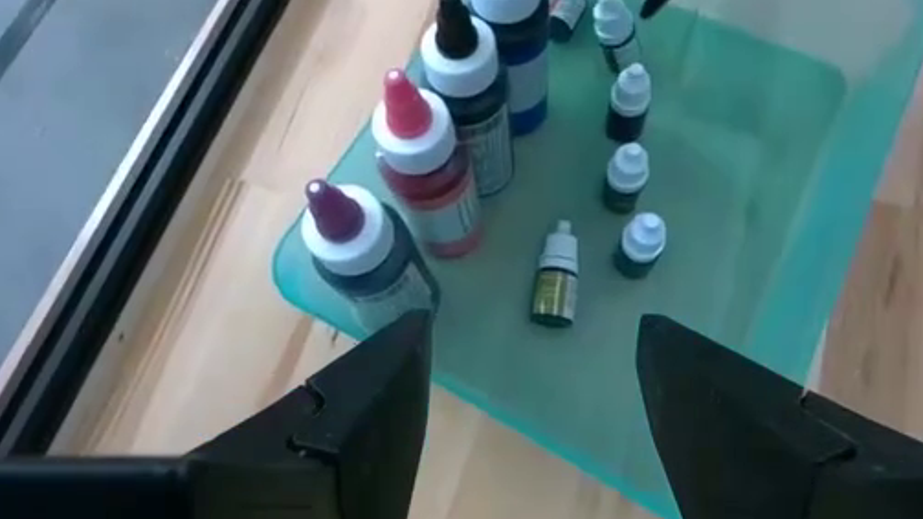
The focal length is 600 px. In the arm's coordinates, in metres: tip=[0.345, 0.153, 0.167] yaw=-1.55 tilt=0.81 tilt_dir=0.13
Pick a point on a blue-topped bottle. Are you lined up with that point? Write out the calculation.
Blue-topped bottle: at (503, 17)
Where the gripper would land if lowered vertically: (559, 452)
Error right in the image ≈ -0.013 m
Error up in the image ≈ 0.150 m
Image right, in the arm's axes = (cos(yaw), sin(yaw)) = (cos(-1.55), sin(-1.55)) = (0.021, -1.000)
Image up, in the arm's axes = (-sin(yaw), cos(yaw)) = (1.000, 0.021)
Move = error right × image right + error up × image up = -0.013 × (0.021, -1.000) + 0.150 × (1.000, 0.021) = (0.150, 0.016) m
Goal = tip + move = (0.345, 0.153) + (0.150, 0.016) = (0.495, 0.169) m
Distance to move = √(0.150² + 0.016²) = 0.151 m
Lined up (within 0.02 m)? 0.151 ≥ 0.02, so no
